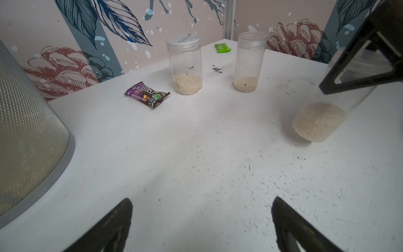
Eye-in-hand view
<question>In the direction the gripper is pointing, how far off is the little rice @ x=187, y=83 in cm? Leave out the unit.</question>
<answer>31</answer>
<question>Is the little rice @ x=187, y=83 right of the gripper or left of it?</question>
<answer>left</answer>
